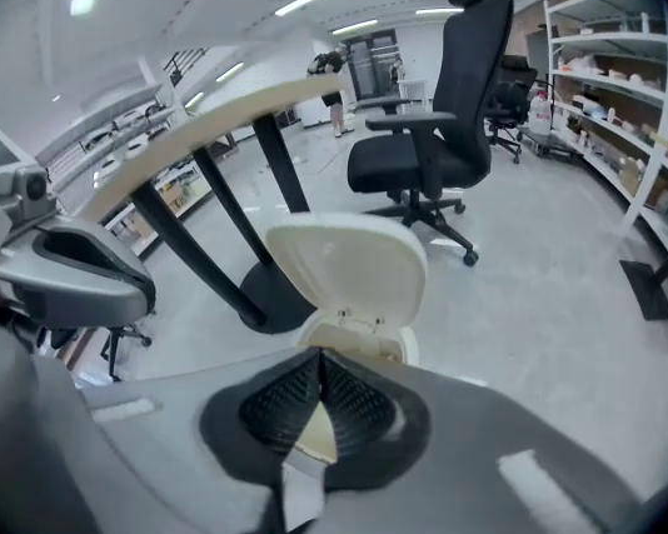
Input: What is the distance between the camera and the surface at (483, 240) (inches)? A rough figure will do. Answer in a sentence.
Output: The z-distance from the camera to the surface at (483, 240) is 30 in.
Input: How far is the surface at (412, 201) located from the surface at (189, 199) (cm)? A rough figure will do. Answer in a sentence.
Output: The distance separating the surface at (412, 201) and the surface at (189, 199) is roughly 262 cm.
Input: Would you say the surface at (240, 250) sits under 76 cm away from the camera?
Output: no
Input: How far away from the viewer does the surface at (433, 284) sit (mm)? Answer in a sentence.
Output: Looking through the camera, the surface at (433, 284) is about 707 mm away.
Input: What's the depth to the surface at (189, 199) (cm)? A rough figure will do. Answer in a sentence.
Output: The surface at (189, 199) has a depth from the camera of 200 cm.
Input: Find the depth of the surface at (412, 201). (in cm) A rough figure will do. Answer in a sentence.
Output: The distance between the lens and the surface at (412, 201) is 81 cm.
